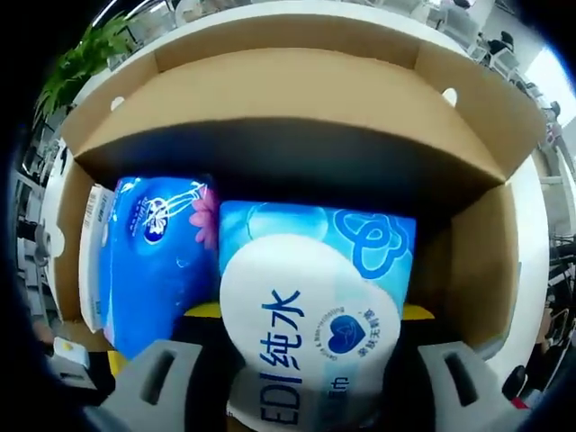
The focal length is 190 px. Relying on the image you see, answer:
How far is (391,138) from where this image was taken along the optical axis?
0.048 m

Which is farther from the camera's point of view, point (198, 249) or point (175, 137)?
point (198, 249)

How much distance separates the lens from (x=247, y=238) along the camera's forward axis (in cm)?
8.3

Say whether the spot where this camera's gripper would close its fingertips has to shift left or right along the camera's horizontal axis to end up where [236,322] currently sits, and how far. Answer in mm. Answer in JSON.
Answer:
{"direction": "left", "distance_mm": 39}

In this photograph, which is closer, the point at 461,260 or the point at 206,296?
the point at 461,260

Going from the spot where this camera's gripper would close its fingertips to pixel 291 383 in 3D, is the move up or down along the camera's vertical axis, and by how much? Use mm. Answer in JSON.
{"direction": "down", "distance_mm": 18}

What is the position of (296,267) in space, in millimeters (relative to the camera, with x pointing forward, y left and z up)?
(74, 2, -19)

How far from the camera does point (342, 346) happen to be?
0.066m

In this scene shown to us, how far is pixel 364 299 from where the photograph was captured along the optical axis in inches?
2.79

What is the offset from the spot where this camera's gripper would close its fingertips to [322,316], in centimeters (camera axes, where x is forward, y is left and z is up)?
(-5.9, 0.3, 1.7)

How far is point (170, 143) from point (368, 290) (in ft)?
0.344

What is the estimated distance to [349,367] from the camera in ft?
0.209

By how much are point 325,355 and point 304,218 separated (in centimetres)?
6.2

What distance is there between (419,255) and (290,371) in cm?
10.3

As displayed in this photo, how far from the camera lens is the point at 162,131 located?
0.181 feet

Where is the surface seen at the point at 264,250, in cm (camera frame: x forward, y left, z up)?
(7.6, 1.5, -1.2)

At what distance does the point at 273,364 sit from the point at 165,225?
8.2 centimetres

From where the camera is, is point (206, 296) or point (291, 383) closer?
point (291, 383)

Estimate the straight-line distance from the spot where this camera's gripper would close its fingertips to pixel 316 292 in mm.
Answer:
63

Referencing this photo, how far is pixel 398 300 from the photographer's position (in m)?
0.077

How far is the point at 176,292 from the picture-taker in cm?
7.4

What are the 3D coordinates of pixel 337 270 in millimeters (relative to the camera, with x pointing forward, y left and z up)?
(73, -15, -20)

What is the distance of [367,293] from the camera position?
7.2 cm

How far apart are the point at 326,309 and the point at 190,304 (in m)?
0.068

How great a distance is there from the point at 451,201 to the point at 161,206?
142mm
